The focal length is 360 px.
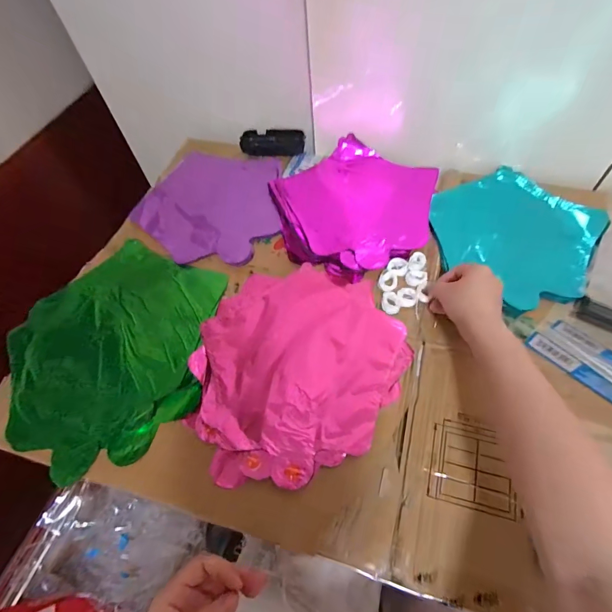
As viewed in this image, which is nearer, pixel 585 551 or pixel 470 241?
pixel 585 551

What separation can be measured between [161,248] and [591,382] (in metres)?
0.56

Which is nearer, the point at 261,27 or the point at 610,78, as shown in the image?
the point at 610,78

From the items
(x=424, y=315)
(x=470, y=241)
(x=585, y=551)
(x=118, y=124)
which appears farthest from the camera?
(x=118, y=124)

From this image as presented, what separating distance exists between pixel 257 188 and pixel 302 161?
120mm

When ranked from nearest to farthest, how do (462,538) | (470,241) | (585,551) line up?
(585,551) < (462,538) < (470,241)

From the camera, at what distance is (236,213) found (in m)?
0.55

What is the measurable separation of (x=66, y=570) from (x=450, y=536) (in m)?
0.80

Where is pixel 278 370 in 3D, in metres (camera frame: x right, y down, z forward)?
(-0.032, 0.076, 0.404)

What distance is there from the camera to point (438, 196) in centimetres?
55.1

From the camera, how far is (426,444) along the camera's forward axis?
1.180ft

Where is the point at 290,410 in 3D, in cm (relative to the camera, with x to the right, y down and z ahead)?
(-1.7, 11.4, 37.6)

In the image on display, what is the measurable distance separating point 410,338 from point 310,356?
0.410 ft

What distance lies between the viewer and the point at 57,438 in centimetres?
38.4

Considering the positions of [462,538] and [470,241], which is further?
[470,241]

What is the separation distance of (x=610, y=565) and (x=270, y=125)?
716 millimetres

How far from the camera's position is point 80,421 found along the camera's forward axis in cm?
39.6

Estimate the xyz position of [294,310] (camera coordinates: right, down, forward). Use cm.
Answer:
(-1.4, 0.7, 45.2)

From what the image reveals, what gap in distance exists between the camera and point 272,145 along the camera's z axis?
2.249ft

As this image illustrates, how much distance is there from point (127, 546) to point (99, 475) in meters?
0.42

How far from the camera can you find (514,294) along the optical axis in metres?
0.43

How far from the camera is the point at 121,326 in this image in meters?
0.46

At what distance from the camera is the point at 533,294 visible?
0.43 metres
